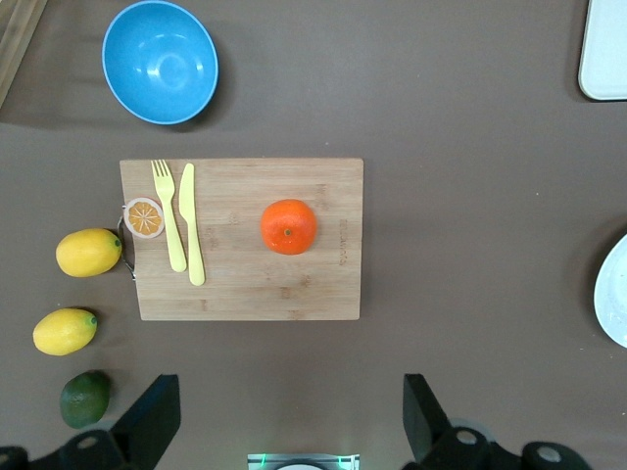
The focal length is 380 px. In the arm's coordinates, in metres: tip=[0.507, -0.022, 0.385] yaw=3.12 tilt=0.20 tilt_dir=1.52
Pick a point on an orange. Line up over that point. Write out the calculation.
Orange: at (288, 220)
Spot straight below the gripper: (310, 211)
Gap right in the picture: about -0.027 m
Gap up in the picture: about -0.007 m
Picture right, in the arm's axes = (cos(yaw), sin(yaw)) = (cos(3.12), sin(3.12)) = (-1.000, 0.022)
Picture up, in the arm's axes = (-sin(yaw), cos(yaw)) = (-0.022, -1.000)
Move = gap right * picture right + gap up * picture up = -0.027 * (-1.000, 0.022) + (-0.007) * (-0.022, -1.000) = (0.027, 0.006) m
Goal = tip + move = (0.507, -0.022) + (0.027, 0.006) = (0.534, -0.016) m
Distance to move = sqrt(0.027^2 + 0.006^2) = 0.028 m
Lined up before moving (within 0.02 m)? 0.028 >= 0.02, so no
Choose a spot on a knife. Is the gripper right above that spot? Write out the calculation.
Knife: at (186, 193)
Spot straight below the gripper: (310, 211)
Gap right in the picture: about -0.169 m
Gap up in the picture: about 0.022 m
Picture right, in the arm's axes = (cos(yaw), sin(yaw)) = (cos(3.12), sin(3.12)) = (-1.000, 0.022)
Picture up, in the arm's axes = (-sin(yaw), cos(yaw)) = (-0.022, -1.000)
Move = gap right * picture right + gap up * picture up = -0.169 * (-1.000, 0.022) + 0.022 * (-0.022, -1.000) = (0.169, -0.026) m
Goal = tip + move = (0.507, -0.022) + (0.169, -0.026) = (0.676, -0.048) m
Distance to move = sqrt(0.169^2 + (-0.026)^2) = 0.171 m
Lined up (within 0.02 m)? 0.171 >= 0.02, so no
